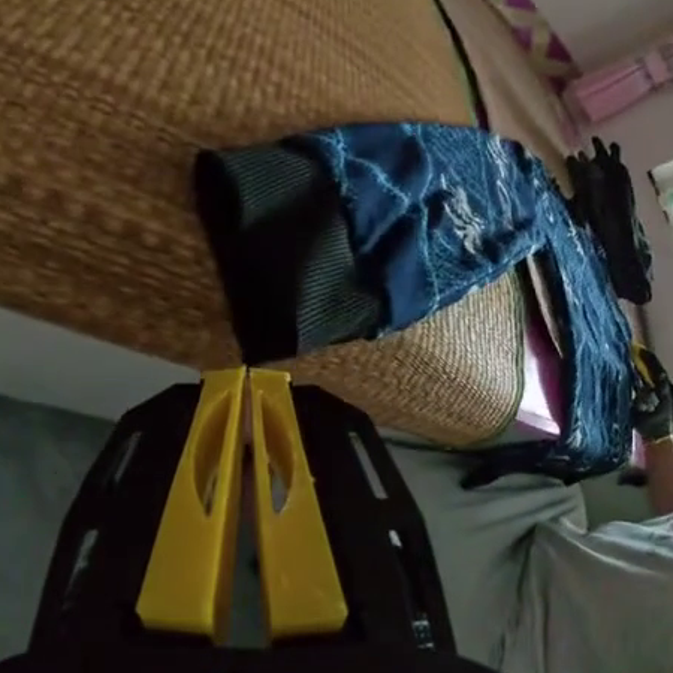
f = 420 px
Depth of the point at (477,213) minus depth of the point at (346,186)? -> 14.3 centimetres farther.
Pick the farther one: the point at (53,226) or the point at (344,386). -> My answer is the point at (344,386).
Quick one: depth of the point at (0,38)? -> It's about 13.1 centimetres away.
What's the depth to the point at (250,231)? -> Depth: 18.8 centimetres.
Taking depth into account, what's the distance between the point at (53,226) and the point at (477,213)? -> Just about 35.5 centimetres.
Determine the distance from the point at (250,231) to the point at (346,186). -> The distance is about 8.2 centimetres.
How far off is the point at (488,235) from the point at (0,38)? -> Estimated: 39.0 centimetres.
